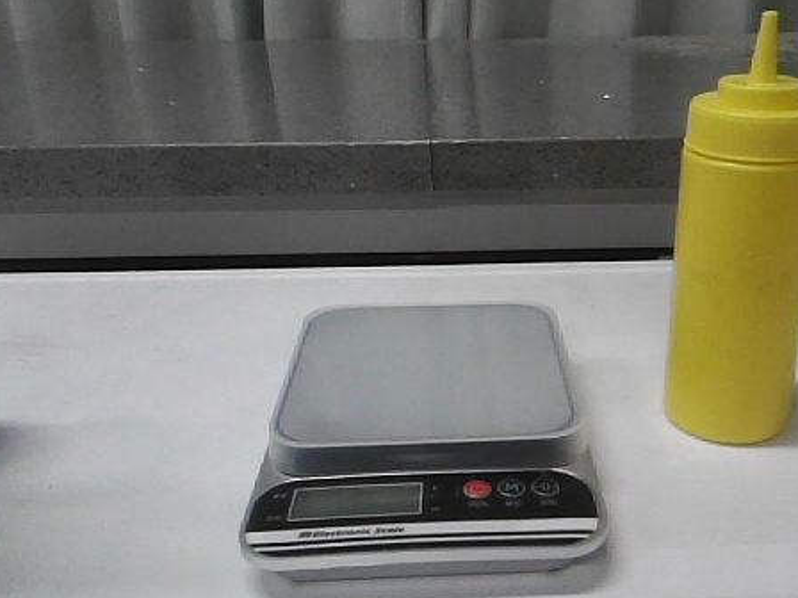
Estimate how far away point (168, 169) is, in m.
0.632
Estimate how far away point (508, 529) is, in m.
0.344
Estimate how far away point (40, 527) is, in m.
0.377
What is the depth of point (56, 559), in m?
0.358
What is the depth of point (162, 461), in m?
0.426
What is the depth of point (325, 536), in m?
0.341
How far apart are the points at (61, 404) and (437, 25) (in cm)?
87.5
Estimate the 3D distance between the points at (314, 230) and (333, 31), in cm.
68.1
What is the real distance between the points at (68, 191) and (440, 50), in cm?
68.1
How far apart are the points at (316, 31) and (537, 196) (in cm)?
69.5
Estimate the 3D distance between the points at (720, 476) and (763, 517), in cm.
3.2
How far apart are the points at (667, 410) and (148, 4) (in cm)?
105.3
